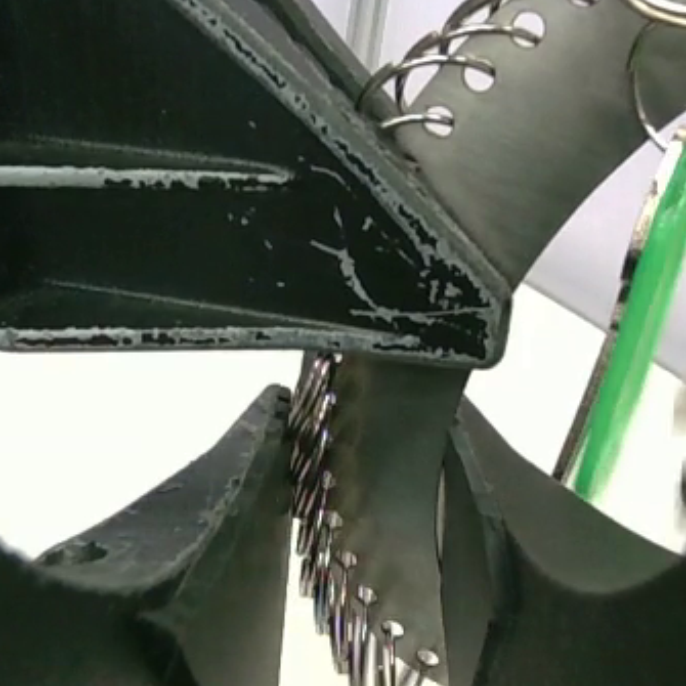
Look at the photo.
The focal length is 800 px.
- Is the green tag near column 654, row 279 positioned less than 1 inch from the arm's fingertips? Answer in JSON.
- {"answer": false}
